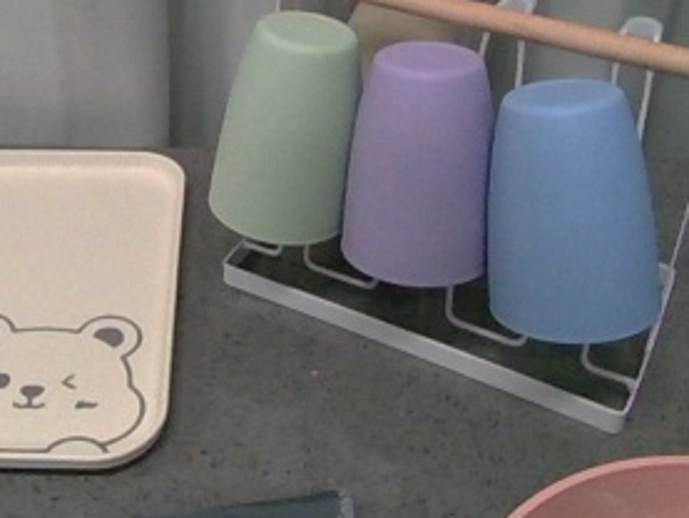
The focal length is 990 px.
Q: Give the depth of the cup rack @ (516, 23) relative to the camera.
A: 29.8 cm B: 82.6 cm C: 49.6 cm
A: C: 49.6 cm
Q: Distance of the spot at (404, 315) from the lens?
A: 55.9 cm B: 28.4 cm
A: A: 55.9 cm
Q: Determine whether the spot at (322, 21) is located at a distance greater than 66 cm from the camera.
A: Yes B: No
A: B: No
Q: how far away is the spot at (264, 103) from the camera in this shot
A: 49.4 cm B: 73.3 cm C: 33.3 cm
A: A: 49.4 cm
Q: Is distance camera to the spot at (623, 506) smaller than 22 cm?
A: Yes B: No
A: B: No
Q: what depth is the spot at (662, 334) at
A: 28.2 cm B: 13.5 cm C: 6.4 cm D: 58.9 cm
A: D: 58.9 cm
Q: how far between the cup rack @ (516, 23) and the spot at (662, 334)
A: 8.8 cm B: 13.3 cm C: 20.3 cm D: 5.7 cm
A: C: 20.3 cm
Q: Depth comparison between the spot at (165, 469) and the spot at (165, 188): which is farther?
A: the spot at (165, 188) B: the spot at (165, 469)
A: A: the spot at (165, 188)
